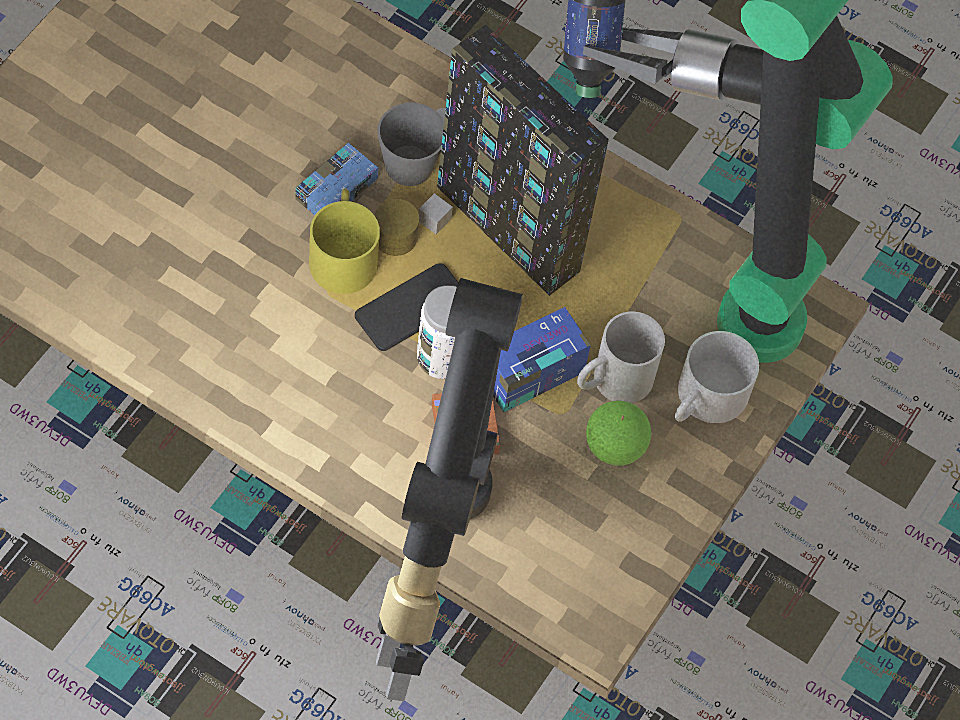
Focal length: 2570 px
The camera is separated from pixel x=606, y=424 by 3.18 m.
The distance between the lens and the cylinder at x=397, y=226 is 3.31 m.
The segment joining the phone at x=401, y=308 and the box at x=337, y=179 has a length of 0.20 m.
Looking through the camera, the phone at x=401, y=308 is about 3.30 m away.
